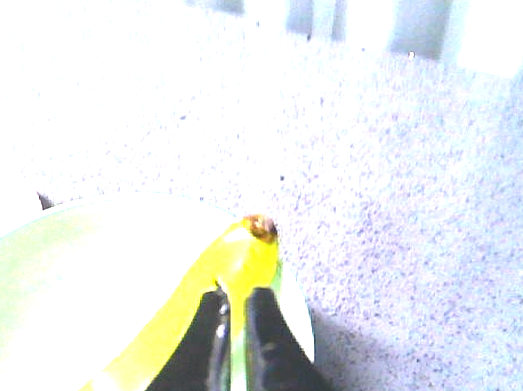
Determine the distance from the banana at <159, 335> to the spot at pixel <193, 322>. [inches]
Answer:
roughly 8.0 inches
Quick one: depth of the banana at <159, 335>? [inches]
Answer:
roughly 11.4 inches
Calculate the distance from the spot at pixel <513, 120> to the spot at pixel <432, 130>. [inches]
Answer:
roughly 2.9 inches
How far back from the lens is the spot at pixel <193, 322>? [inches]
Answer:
roughly 3.8 inches
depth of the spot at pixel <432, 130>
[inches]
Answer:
roughly 20.1 inches
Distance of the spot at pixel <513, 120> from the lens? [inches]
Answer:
roughly 20.4 inches
